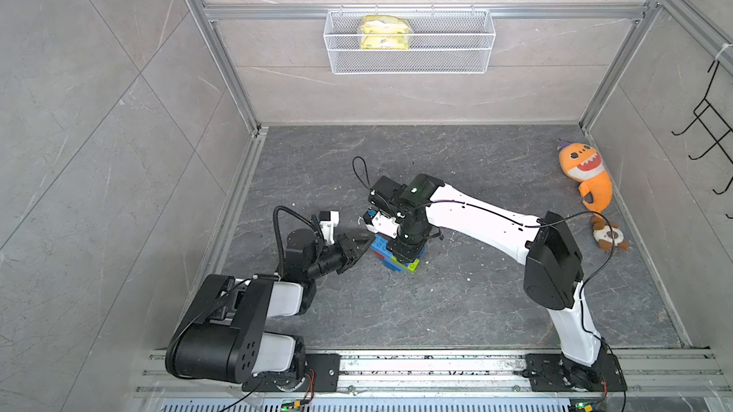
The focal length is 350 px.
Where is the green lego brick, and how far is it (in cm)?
(411, 267), 83.3 cm
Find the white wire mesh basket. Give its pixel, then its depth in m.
(356, 42), 0.907 m
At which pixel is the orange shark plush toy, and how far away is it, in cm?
(583, 163), 101.9 cm
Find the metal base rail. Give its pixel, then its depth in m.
(334, 386), 0.733 m
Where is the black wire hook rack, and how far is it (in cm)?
(705, 112), 77.3 cm
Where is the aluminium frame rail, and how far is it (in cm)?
(207, 7), 93.0 cm
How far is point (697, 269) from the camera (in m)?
0.819
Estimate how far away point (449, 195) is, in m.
0.599
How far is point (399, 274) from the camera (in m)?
0.893
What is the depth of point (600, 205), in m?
1.002
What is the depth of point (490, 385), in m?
0.744
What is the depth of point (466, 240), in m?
0.953
